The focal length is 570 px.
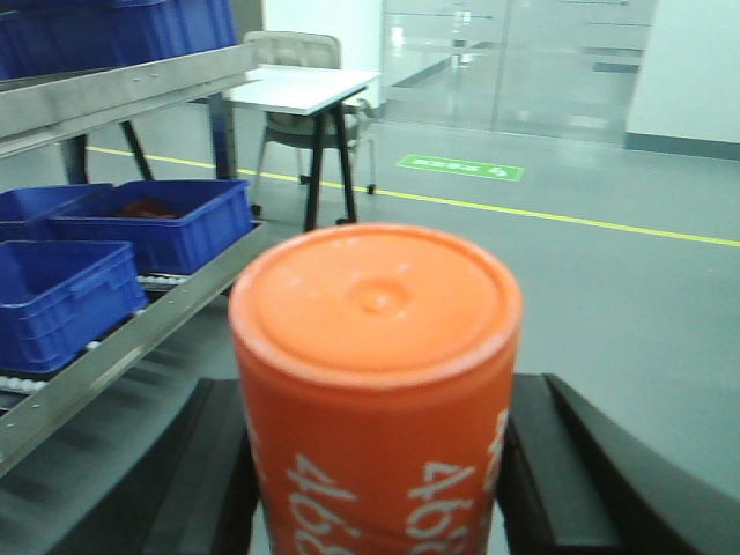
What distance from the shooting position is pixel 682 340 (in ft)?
6.329

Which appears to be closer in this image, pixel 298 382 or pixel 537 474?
pixel 298 382

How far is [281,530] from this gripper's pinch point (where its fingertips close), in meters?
0.034

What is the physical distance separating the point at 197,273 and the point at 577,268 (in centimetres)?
156.2

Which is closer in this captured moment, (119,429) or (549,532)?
(549,532)

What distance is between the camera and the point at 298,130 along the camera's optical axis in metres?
2.610

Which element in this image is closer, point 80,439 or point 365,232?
point 365,232

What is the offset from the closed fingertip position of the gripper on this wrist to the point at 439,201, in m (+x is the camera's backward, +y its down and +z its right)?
(-2.990, -0.337, 0.376)

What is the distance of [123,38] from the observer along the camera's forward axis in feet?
4.344

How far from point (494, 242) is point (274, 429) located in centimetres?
262.2

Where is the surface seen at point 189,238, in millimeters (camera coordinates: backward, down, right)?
(-1595, -54, -505)

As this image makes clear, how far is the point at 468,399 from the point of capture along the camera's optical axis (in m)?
0.078

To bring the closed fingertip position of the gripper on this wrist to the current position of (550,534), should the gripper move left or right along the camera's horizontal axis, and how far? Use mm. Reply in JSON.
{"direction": "right", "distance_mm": 27}

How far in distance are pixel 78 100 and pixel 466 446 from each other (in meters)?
1.212

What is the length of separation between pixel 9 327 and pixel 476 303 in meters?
1.282

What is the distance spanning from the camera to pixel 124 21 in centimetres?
129.9

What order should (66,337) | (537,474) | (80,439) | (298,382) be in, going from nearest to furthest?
(298,382), (537,474), (66,337), (80,439)

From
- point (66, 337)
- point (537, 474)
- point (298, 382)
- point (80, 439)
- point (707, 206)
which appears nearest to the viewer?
point (298, 382)

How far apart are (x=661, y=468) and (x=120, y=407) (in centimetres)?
177.7

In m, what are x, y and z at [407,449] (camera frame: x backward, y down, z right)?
(-0.079, 0.026, 0.005)

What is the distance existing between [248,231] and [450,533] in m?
1.823

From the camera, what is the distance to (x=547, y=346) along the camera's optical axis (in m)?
1.896

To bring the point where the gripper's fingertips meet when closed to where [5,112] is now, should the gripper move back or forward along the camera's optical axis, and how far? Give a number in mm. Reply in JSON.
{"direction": "forward", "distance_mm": 826}

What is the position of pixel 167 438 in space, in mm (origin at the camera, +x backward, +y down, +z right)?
(-92, 29, -33)

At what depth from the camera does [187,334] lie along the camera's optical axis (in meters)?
1.983

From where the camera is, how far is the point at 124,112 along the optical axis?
1.236m

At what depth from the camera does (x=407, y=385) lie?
0.075 m
